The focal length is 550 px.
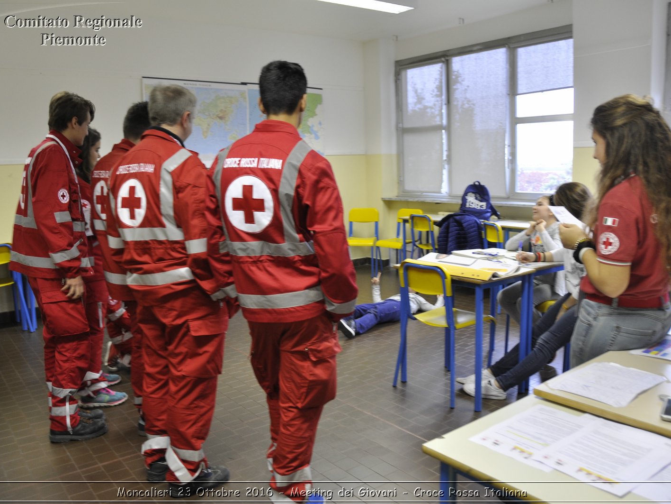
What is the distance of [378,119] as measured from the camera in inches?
322

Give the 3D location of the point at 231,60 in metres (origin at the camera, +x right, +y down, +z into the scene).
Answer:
(-1.33, -2.45, 7.02)

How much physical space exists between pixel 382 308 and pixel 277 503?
9.78 feet

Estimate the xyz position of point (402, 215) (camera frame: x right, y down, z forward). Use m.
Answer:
(0.93, -0.50, 7.71)

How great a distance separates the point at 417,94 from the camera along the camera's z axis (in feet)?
26.3

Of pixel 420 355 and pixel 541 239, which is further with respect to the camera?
pixel 420 355

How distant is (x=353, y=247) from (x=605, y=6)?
439 cm

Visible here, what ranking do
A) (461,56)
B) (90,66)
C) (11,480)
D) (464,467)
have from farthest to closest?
1. (461,56)
2. (90,66)
3. (11,480)
4. (464,467)

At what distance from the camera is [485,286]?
3.25 meters

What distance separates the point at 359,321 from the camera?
190 inches

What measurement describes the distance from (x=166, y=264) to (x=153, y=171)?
40cm

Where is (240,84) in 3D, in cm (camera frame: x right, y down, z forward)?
(-123, -218, 712)

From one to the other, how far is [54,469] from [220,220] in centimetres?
166

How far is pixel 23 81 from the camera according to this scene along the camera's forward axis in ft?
18.4

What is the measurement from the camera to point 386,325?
5.09m

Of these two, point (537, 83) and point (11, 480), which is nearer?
point (11, 480)

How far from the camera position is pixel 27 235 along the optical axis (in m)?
2.84

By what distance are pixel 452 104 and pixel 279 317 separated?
20.6ft

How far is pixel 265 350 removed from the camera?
84.8 inches

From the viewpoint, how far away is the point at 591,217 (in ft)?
7.36

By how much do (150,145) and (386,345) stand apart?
279 cm

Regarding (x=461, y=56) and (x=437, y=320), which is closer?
(x=437, y=320)

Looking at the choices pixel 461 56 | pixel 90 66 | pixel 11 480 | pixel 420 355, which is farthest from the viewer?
pixel 461 56
